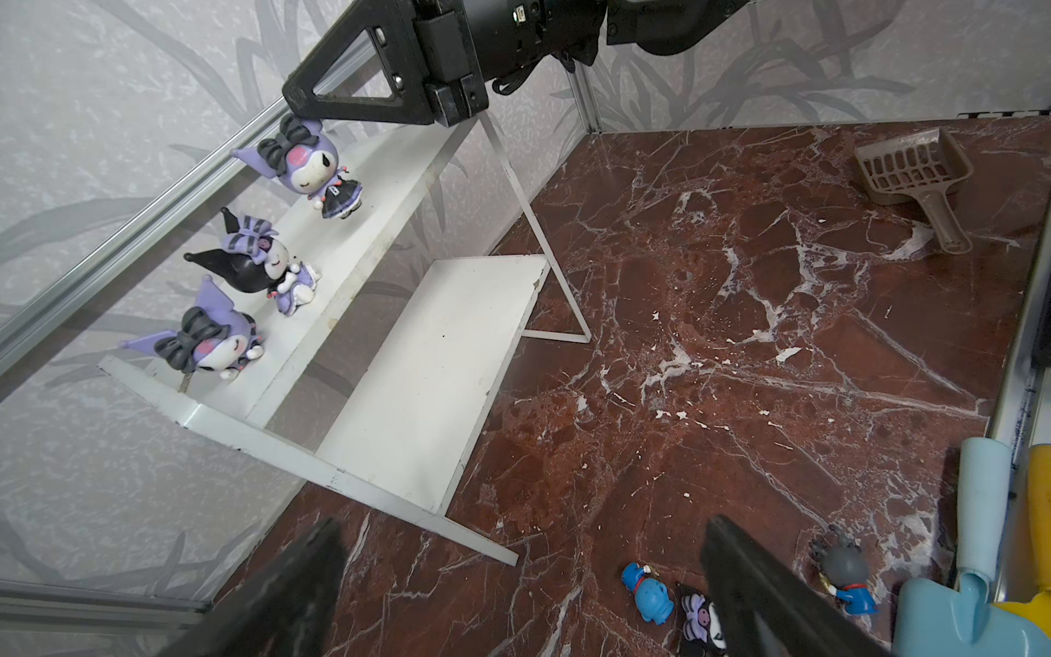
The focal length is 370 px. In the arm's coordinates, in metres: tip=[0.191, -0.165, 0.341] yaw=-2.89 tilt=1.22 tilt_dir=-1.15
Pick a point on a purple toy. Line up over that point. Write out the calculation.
Purple toy: pixel (697, 622)
Where the gripper would land: (680, 633)
Gap right in the image ≈ 0.019 m
Gap up in the image ≈ 0.004 m
Image right, in the arm's axes = (cos(yaw), sin(yaw)) = (cos(-2.89), sin(-2.89)) = (-0.969, -0.249)
Image up, in the arm's axes = (-sin(yaw), cos(yaw)) = (0.249, -0.969)
Move = gap right × image right + gap up × image up = 0.019 × (-0.969, -0.249) + 0.004 × (0.249, -0.969) = (-0.017, -0.009) m
Target = tip + move = (0.191, -0.165) + (-0.017, -0.009) = (0.174, -0.174) m
Length of the move = √((-0.017)² + (-0.009)²) = 0.019 m
Lined up to begin with (within 0.02 m)? 0.019 < 0.02, so yes
